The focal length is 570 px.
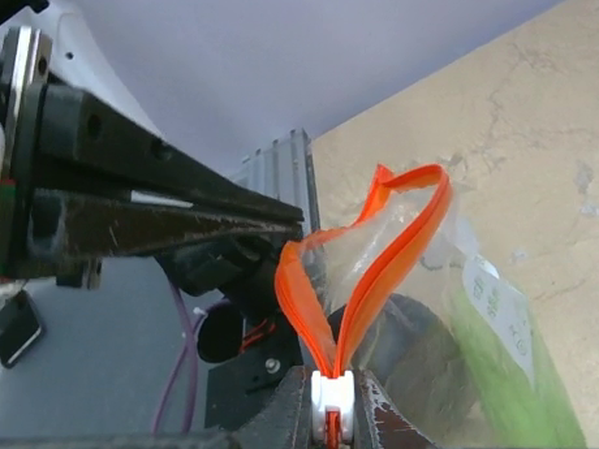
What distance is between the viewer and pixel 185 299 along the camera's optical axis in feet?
2.261

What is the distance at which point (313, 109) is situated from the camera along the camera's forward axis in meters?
0.777

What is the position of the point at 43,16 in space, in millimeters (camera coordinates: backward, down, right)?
(-412, -146, -178)

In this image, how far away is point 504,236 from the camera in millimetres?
484

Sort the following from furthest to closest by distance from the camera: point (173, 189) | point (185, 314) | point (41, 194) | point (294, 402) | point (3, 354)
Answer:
1. point (3, 354)
2. point (185, 314)
3. point (173, 189)
4. point (41, 194)
5. point (294, 402)

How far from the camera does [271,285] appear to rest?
0.542 meters

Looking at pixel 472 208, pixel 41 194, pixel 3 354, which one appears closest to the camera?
pixel 41 194

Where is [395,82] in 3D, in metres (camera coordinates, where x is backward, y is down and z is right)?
(-0.753, -0.189, 0.129)

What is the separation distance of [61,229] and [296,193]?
0.532 metres

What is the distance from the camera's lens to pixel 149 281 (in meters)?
0.751

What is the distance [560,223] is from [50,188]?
0.407 m

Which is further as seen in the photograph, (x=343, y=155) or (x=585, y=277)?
(x=343, y=155)

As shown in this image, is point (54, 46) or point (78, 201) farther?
point (54, 46)

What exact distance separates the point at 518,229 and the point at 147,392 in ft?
1.346

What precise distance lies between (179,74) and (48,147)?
59.5 cm

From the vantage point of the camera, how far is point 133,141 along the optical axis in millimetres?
198

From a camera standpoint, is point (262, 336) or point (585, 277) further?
point (262, 336)

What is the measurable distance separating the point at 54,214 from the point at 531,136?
48.7cm

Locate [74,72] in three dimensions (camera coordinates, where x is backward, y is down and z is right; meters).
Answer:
(-0.439, -0.114, -0.167)

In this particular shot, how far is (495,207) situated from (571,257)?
3.76 inches

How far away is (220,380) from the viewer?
0.554 metres

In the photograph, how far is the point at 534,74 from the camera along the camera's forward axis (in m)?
0.604

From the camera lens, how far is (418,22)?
2.300ft
